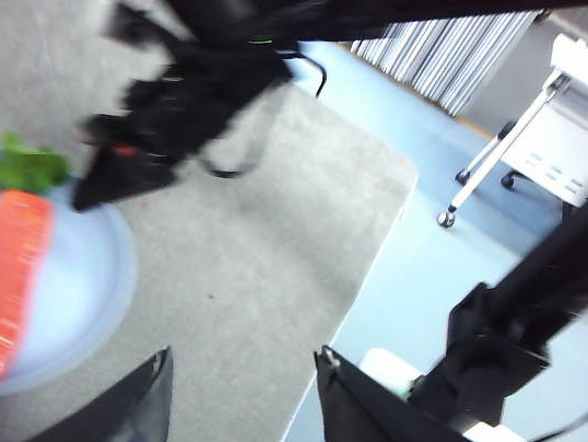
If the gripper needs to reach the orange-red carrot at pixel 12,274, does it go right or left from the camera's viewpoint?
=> left
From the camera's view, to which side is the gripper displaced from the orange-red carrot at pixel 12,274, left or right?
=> right
